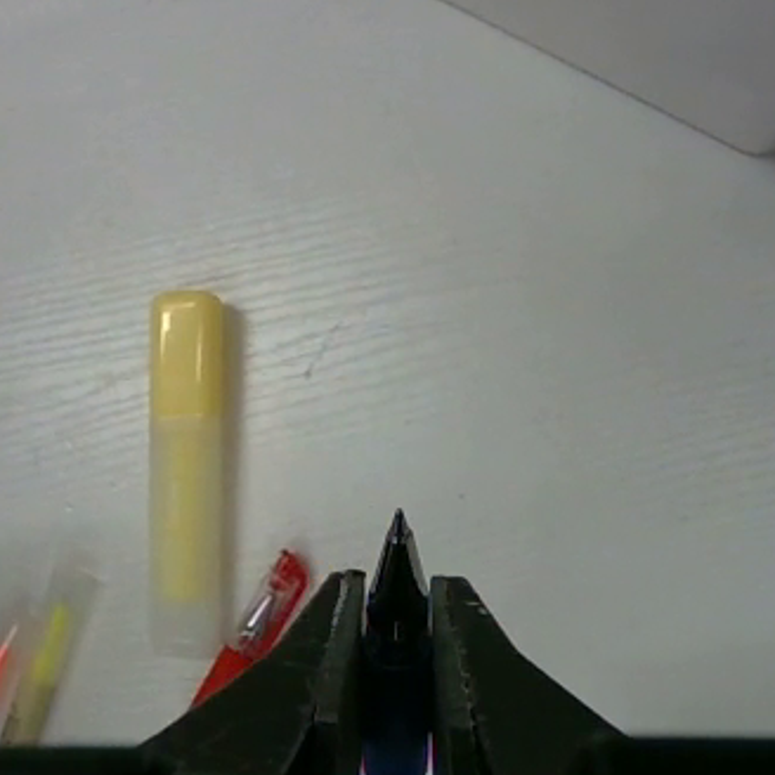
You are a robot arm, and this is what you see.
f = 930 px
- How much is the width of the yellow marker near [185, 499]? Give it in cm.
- 2.3 centimetres
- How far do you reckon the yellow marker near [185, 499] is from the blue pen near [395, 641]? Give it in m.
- 0.180 metres
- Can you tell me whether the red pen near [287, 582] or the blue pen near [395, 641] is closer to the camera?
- the blue pen
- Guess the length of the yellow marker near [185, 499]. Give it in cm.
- 11.7 centimetres
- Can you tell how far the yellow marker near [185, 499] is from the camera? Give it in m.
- 0.295 metres
